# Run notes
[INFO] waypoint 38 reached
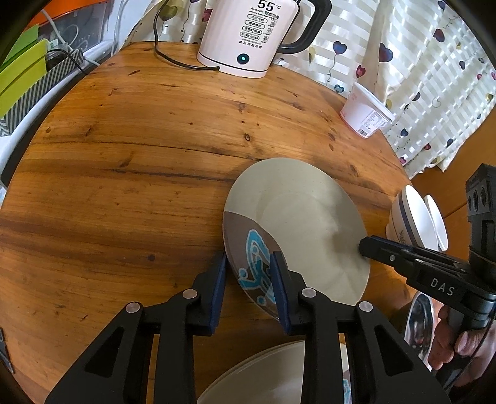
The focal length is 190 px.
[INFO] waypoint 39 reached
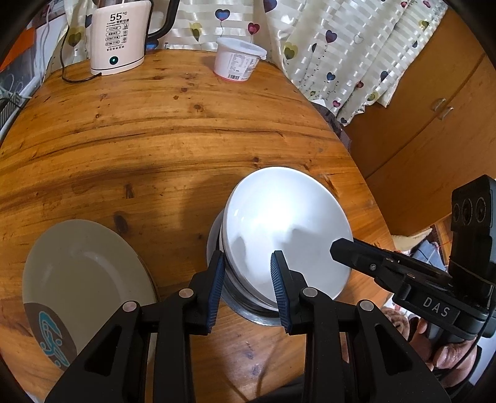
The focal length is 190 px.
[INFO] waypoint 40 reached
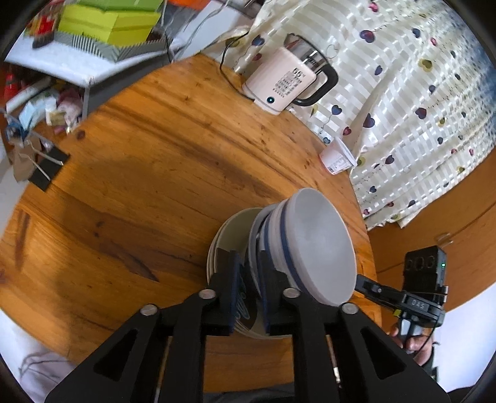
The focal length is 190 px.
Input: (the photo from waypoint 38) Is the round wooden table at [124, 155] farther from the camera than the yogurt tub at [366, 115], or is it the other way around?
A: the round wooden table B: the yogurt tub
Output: B
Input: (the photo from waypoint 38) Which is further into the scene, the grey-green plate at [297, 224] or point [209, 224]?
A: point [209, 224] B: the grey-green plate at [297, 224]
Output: B
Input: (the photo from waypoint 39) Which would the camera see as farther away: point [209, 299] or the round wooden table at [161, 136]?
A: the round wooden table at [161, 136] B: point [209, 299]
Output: A
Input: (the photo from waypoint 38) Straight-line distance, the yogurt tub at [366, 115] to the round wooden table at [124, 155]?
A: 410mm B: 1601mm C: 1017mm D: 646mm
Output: A
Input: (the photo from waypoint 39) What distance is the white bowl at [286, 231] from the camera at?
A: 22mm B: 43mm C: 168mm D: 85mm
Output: C
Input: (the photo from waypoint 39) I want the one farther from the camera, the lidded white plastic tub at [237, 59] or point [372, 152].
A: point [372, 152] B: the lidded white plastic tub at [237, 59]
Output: A
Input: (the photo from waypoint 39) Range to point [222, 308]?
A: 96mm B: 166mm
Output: B
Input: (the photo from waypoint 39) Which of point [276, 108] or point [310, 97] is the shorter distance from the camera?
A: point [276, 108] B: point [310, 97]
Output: A
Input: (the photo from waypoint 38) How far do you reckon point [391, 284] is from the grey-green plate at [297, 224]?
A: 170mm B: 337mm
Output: A
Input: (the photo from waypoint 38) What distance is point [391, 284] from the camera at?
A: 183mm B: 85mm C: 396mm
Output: A
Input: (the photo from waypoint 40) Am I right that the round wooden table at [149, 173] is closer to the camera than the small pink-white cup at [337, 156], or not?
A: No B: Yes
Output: B
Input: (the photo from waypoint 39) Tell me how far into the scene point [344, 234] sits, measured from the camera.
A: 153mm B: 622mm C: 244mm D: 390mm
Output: A
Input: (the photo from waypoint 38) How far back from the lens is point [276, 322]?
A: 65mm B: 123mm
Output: B
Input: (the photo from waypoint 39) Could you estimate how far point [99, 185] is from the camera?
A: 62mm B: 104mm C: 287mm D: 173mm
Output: D
